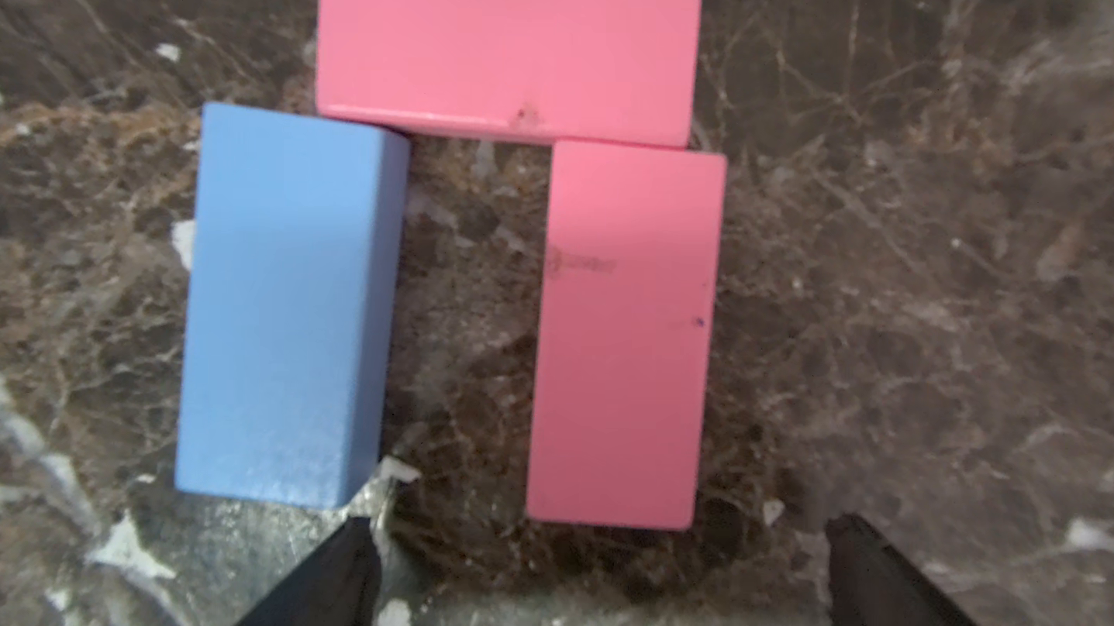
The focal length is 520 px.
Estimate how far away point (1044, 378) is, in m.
0.106
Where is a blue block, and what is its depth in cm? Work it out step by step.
Position in the image: (284, 299)
Endpoints: (269, 501), (307, 117)
Size in pixels = √((307 − 269)² + (501 − 117)²) = 386 px
Actual size ≈ 6.0 cm
Distance = focal length × actual size / size in pixels = 520 × 6.0 / 386 = 8.1 cm
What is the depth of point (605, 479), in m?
0.089
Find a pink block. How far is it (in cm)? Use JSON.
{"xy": [507, 30], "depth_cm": 8.3}
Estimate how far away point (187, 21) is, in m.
0.096
